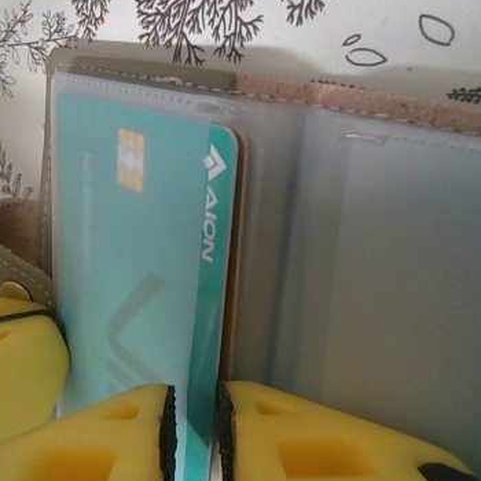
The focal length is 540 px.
Quick one: fingertip distance to the teal credit card seen at column 146, row 176? Answer in a sentence.
Answer:
It measures 4.2 centimetres.
